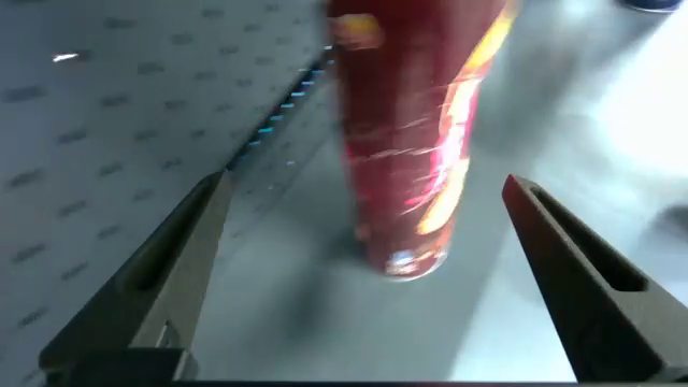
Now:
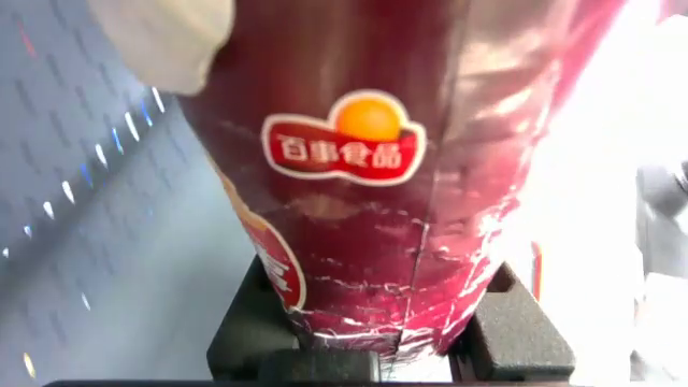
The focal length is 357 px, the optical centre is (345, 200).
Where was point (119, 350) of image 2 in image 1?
[279, 272]
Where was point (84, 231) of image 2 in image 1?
[262, 162]
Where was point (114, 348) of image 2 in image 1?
[275, 269]
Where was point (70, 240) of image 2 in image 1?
[253, 168]
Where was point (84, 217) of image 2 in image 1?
[264, 150]
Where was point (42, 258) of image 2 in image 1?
[234, 179]
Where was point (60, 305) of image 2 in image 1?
[238, 223]
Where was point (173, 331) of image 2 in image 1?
[326, 264]
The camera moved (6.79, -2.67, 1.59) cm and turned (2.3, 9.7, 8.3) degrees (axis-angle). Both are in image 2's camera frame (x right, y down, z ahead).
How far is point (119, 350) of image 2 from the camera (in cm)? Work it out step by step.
In image 1: (279, 272)
Lens distortion: small
Without the rotation = (279, 272) rotated by (-2.3, -9.7, -8.3) degrees = (226, 304)
Parallax in x = 226 − 119 = 107 px
Pixels from centre = 226 − 345 = -119 px
Depth = (focal length × move right − pixels from centre × move ahead) ÷ parallax = (357 × 6.79 − (-119) × 1.59) ÷ 107 = (2424.03 − (-189.21)) ÷ 107 = 2613.24 ÷ 107 = 24.4 cm
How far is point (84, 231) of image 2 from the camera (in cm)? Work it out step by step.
In image 1: (262, 162)
Lens distortion: small
Without the rotation = (262, 162) rotated by (-2.3, -9.7, -8.3) degrees = (192, 192)
Parallax in x = 192 − 84 = 108 px
Pixels from centre = 192 − 345 = -153 px
Depth = (focal length × move right − pixels from centre × move ahead) ÷ parallax = (357 × 6.79 − (-153) × 1.59) ÷ 108 = (2424.03 − (-243.27)) ÷ 108 = 2667.3 ÷ 108 = 24.7 cm
